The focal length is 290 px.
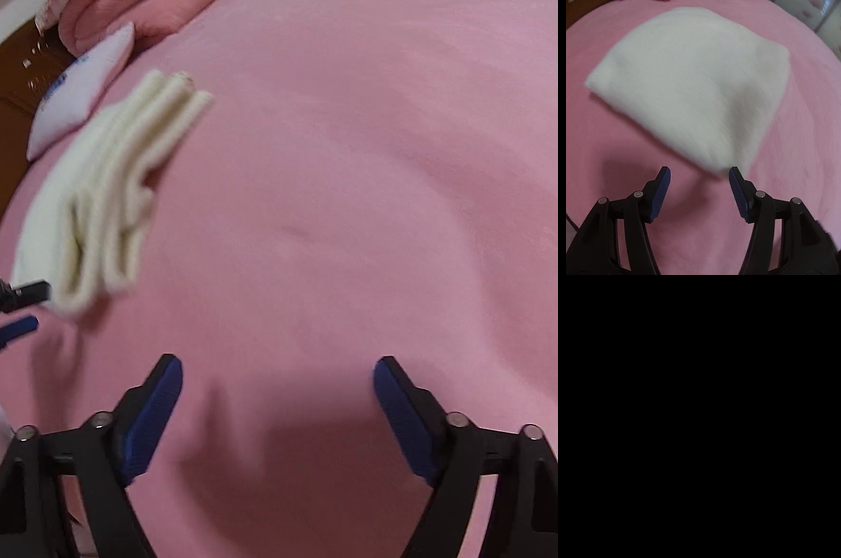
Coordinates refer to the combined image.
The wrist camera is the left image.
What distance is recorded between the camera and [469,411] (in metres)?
0.09

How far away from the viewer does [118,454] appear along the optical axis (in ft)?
0.19

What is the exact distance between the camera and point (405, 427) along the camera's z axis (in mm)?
76

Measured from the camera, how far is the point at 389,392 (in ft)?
0.29

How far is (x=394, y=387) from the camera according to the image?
8.6 cm
